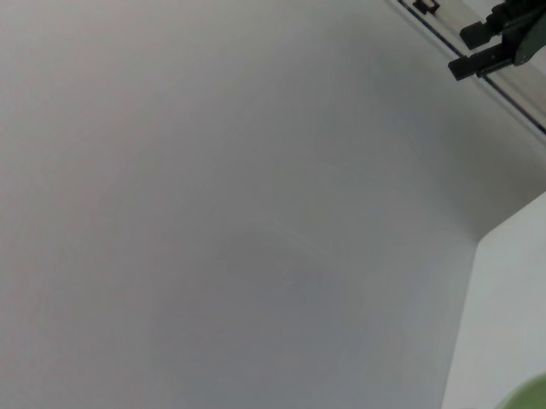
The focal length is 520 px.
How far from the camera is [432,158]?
981 millimetres

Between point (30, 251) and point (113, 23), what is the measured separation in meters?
0.36

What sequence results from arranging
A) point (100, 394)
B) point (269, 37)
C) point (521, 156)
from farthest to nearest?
point (521, 156), point (269, 37), point (100, 394)

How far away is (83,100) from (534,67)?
1605 mm

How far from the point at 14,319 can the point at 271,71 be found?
21.72 inches

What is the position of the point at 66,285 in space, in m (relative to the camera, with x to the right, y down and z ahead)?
(-0.176, 0.070, 0.459)

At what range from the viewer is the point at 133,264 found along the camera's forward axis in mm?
508

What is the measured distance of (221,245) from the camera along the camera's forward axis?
0.58m

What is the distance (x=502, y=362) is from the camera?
0.61 m

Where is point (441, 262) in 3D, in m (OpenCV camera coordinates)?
(0.274, 0.087, 0.822)

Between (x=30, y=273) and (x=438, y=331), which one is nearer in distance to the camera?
(x=30, y=273)

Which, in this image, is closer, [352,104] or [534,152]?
[352,104]

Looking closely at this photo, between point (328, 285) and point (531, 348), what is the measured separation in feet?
0.77

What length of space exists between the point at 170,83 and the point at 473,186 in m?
0.64

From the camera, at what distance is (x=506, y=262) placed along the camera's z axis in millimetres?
792

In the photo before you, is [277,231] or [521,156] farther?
[521,156]

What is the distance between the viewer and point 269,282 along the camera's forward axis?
59.2cm

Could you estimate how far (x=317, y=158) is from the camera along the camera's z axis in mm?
774

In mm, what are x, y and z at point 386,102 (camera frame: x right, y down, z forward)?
(228, -199, 996)

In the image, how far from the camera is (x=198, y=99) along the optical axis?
2.262 ft

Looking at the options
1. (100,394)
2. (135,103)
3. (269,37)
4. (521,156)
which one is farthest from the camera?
(521,156)

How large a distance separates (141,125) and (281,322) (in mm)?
277

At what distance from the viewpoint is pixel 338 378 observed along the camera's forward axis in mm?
574
